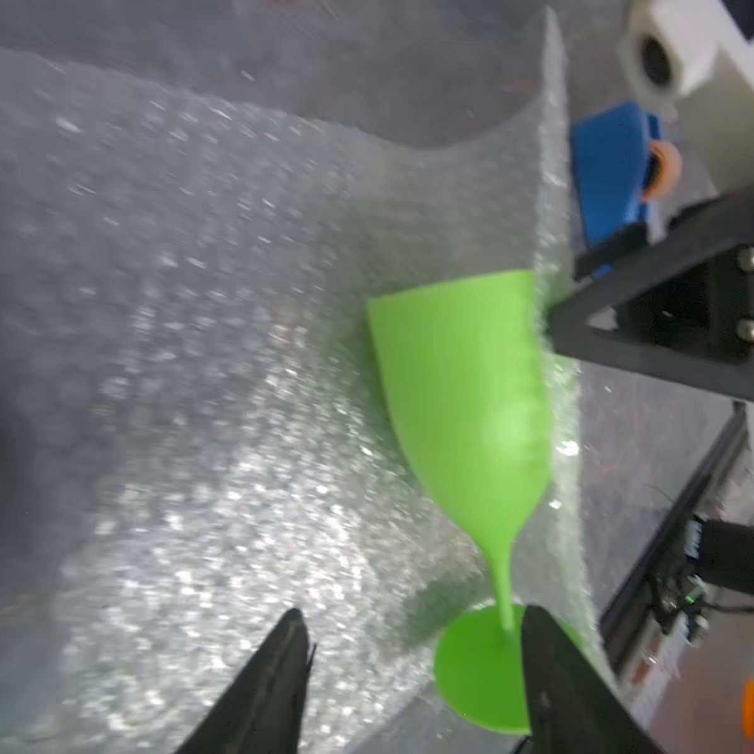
**If the bubble wrap located at column 202, row 229 were shoved to the right across the picture, would it head toward the middle or the edge?
A) the middle B) the edge**
A

**Relative to the bubble wrap located at column 202, row 229, is steering to the left a move toward or away from it?
A) toward B) away from**
A

